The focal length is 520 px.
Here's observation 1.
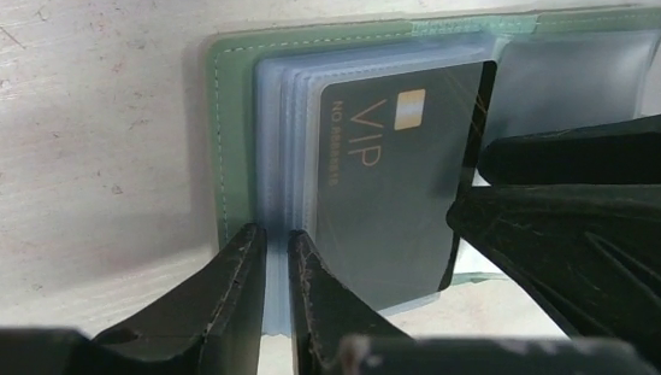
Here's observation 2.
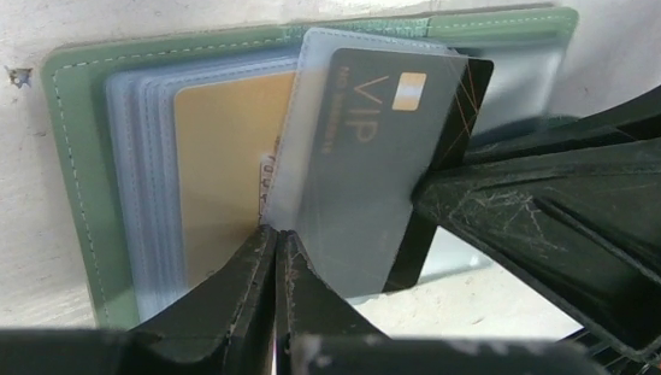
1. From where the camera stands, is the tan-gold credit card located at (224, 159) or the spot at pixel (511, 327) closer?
the tan-gold credit card located at (224, 159)
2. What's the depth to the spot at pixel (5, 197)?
around 121 millimeters
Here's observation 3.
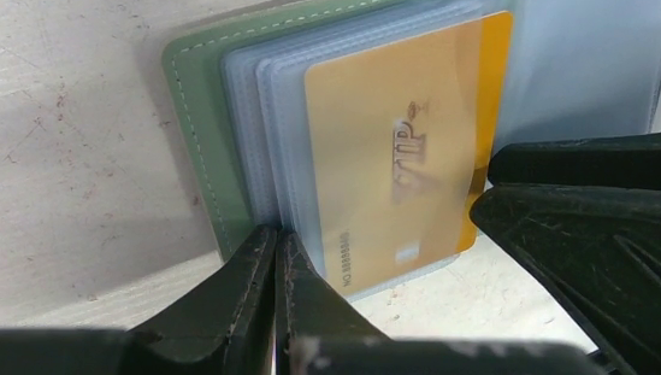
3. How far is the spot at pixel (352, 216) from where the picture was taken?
around 149 millimeters
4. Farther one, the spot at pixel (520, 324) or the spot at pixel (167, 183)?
the spot at pixel (520, 324)
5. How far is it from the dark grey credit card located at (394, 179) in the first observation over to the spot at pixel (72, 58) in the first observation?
around 90 millimeters
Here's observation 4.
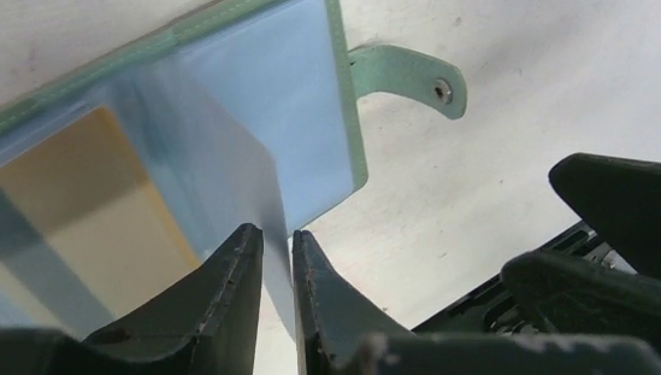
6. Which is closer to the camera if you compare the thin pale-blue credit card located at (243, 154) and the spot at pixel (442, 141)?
the thin pale-blue credit card located at (243, 154)
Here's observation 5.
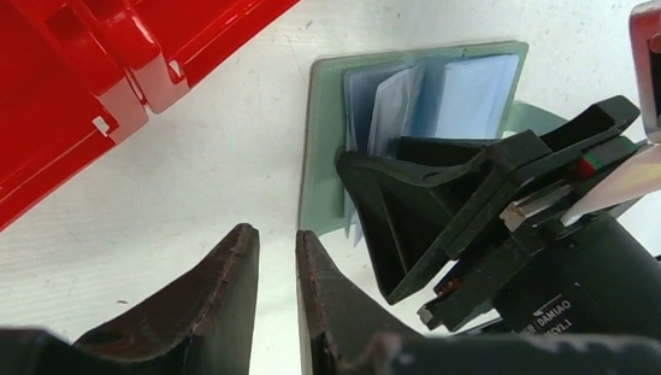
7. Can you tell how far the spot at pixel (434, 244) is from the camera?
around 207 millimeters
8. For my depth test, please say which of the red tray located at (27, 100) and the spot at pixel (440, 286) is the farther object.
the spot at pixel (440, 286)
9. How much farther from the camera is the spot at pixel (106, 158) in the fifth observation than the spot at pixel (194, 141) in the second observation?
80 millimeters
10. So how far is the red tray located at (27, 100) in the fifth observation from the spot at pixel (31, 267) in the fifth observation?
around 81 millimeters
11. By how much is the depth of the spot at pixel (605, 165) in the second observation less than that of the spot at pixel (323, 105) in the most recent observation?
118 millimeters
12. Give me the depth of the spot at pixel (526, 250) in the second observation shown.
around 165 millimeters
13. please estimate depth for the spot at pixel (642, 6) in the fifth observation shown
around 148 millimeters
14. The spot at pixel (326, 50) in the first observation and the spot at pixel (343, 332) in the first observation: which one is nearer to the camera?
the spot at pixel (343, 332) in the first observation
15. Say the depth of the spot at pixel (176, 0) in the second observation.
around 118 millimeters
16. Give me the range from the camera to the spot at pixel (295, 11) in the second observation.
around 134 millimeters
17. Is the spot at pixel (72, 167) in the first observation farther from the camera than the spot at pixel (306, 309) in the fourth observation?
yes
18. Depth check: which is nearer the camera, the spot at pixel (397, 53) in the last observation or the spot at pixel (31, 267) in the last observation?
the spot at pixel (31, 267) in the last observation
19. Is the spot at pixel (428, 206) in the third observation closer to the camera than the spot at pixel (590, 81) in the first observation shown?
yes
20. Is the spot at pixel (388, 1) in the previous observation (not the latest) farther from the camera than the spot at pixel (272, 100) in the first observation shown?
yes
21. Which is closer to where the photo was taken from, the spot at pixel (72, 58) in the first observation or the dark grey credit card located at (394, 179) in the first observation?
the spot at pixel (72, 58) in the first observation
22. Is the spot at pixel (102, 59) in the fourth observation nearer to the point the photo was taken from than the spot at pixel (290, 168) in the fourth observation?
yes
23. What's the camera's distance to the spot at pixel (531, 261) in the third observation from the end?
around 150 millimeters
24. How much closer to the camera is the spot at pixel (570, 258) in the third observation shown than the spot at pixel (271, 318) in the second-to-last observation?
110 millimeters
